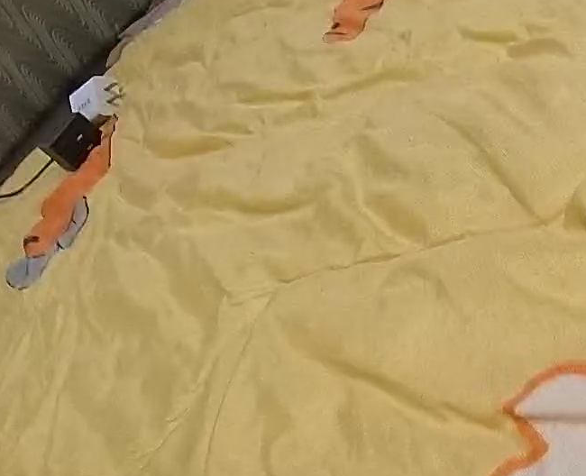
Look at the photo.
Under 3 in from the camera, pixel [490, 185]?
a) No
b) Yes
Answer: a
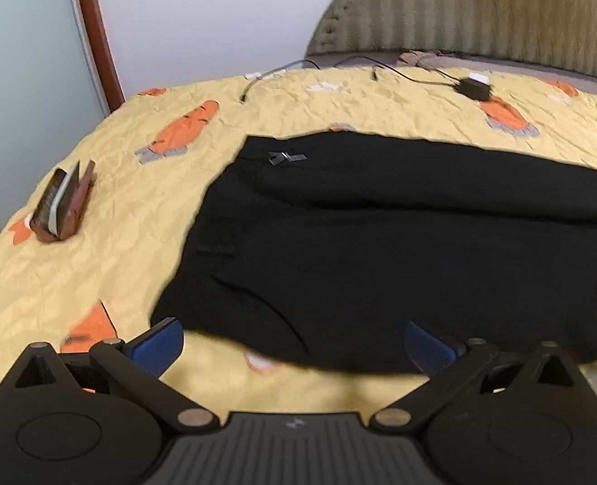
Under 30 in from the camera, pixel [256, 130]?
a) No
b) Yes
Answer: b
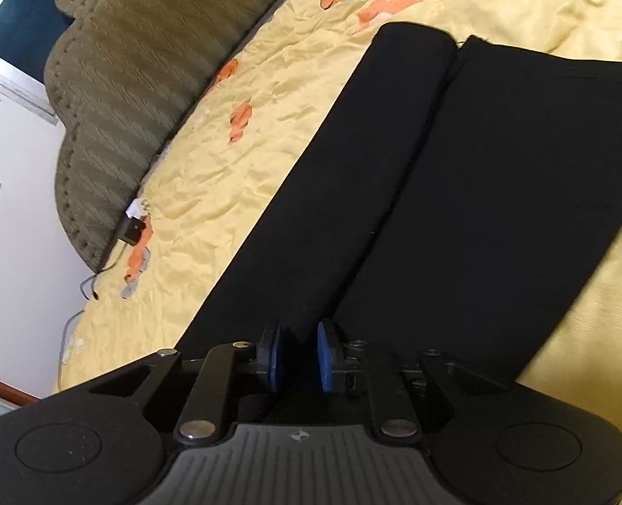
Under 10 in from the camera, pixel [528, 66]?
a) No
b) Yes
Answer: b
